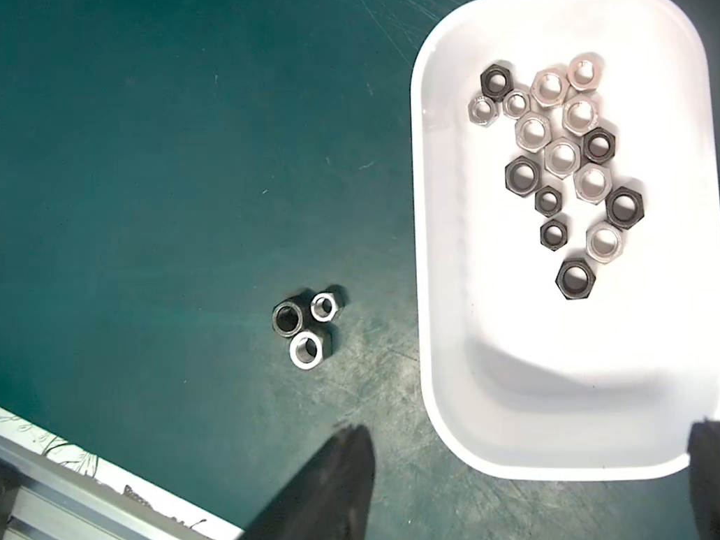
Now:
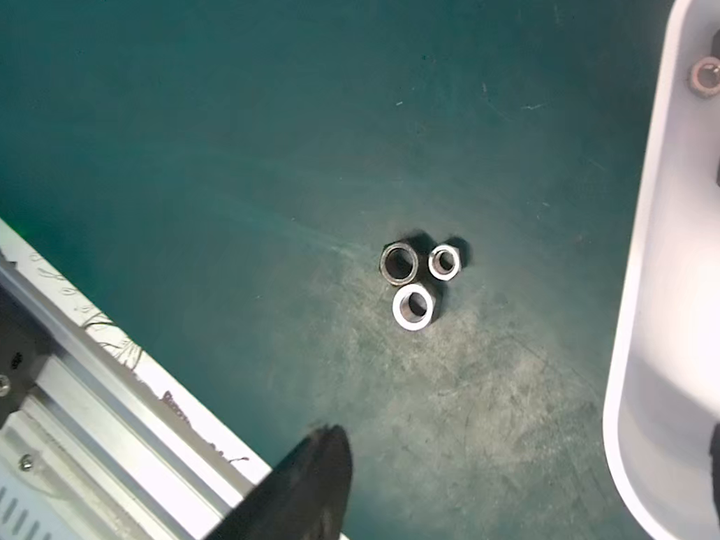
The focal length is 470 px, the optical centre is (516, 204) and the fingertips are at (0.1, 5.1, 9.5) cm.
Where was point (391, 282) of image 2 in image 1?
[284, 336]
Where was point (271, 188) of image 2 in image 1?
[176, 289]
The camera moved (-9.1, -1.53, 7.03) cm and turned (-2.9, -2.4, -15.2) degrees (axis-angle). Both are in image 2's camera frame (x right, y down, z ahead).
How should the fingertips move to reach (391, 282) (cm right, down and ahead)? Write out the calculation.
In image 1: (284, 336)
Lens distortion: small
With the camera's turn undone = (284, 336) rotated by (2.9, 2.4, 15.2) degrees = (287, 248)
Parallax in x = 287 - 391 = -104 px
Pixels from centre = 287 - 516 = -229 px
Depth = (focal length × move right - pixels from centre × move ahead) / parallax = (470 × (-9.1) - (-229) × 7.03) / (-104) = (-4277 - (-1609.87)) / (-104) = -2667.13 / (-104) = 25.6 cm
Right of the camera ≈ -6.9 cm
Down from the camera ≈ 4.0 cm
From the fingertips = (right, down, depth) - fingertips = (-6.9, 4.0, 25.6) - (0.1, 5.1, 9.5) = (-7.0, -1.1, 16.1) cm
Is that point where the fingertips would close? no
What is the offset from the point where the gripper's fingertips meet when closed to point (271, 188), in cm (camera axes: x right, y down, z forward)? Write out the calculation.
In image 1: (176, 289)
Lens distortion: small
With the camera's turn undone = (176, 289) rotated by (2.9, 2.4, 15.2) degrees = (199, 176)
Parallax in x = 199 - 271 = -72 px
Pixels from centre = 199 - 516 = -317 px
Depth = (focal length × move right - pixels from centre × move ahead) / parallax = (470 × (-9.1) - (-317) × 7.03) / (-72) = (-4277 - (-2228.51)) / (-72) = -2048.49 / (-72) = 28.5 cm
Right of the camera = (x - centre x) × depth / focal length = (271 - 516) × 28.5 / 470 = -14.9 cm
Down from the camera = (y - centre y) × depth / focal length = (188 - 204) × 28.5 / 470 = -1.0 cm
From the fingertips = (right, down, depth) - fingertips = (-14.9, -1.0, 28.5) - (0.1, 5.1, 9.5) = (-15.0, -6.1, 19.0) cm
Is that point where the fingertips would close? no
